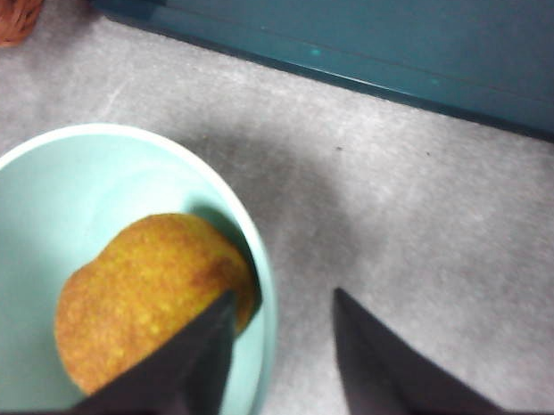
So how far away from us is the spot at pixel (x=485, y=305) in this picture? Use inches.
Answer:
5.6 in
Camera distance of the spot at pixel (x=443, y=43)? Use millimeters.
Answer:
155 mm
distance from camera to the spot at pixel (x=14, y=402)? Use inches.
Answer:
5.7 in
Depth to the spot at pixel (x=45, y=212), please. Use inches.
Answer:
6.1 in
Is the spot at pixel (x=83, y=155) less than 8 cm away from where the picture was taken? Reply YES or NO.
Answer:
NO
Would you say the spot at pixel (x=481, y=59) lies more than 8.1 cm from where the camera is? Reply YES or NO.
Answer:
YES
